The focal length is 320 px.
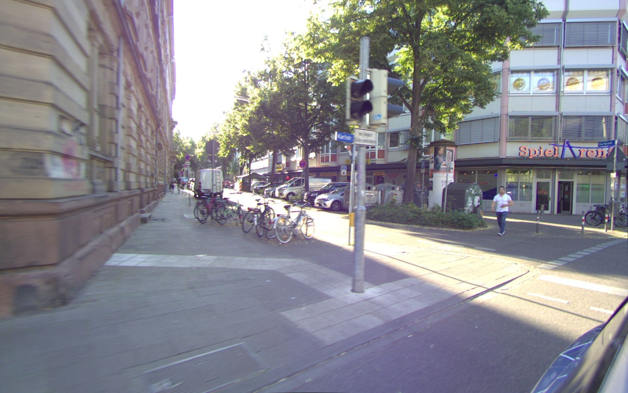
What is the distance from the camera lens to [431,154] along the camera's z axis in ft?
61.5

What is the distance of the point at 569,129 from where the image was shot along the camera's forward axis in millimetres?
21583

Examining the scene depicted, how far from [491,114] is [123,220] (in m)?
23.4

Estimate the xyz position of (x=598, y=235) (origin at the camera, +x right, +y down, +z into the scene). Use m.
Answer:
(10.30, 1.47, 11.59)

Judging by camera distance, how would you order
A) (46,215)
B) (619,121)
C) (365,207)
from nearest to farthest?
(46,215), (365,207), (619,121)

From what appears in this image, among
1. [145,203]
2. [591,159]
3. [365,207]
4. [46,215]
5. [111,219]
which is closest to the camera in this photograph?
[46,215]

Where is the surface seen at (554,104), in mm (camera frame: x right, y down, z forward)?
(16331, -5651, 21698)

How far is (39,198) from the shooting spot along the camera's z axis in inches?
141

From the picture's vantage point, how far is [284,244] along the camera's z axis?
25.5 feet

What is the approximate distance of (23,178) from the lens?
3535 mm

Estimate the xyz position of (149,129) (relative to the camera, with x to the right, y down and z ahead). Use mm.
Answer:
(-8067, -3043, 16332)

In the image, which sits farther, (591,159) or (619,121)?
(619,121)

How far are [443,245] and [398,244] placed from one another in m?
1.23

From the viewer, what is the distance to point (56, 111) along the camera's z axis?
3.83 metres

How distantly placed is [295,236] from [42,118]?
6064mm

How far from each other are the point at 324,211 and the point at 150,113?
9893 millimetres

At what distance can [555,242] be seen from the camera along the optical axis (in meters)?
9.46

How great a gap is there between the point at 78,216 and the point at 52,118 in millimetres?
1285

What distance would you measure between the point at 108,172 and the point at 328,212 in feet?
37.9

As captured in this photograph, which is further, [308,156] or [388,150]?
[388,150]

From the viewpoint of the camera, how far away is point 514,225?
45.2 ft

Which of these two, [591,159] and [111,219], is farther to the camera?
[591,159]

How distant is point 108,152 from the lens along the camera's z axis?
7096 mm
